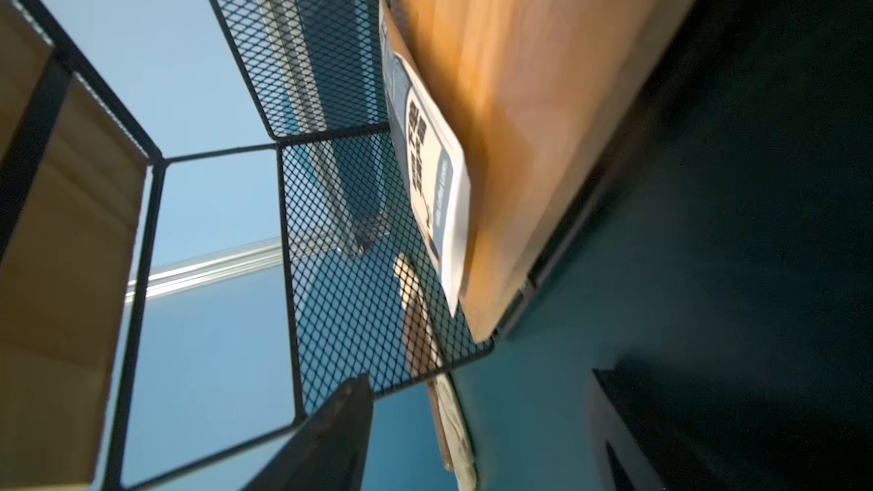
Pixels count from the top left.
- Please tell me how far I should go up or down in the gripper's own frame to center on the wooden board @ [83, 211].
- You'd move 2.5 centimeters up.
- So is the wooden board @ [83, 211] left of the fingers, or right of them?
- From what I can see, left.
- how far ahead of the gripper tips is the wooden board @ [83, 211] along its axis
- I'd say 6.2 centimeters.
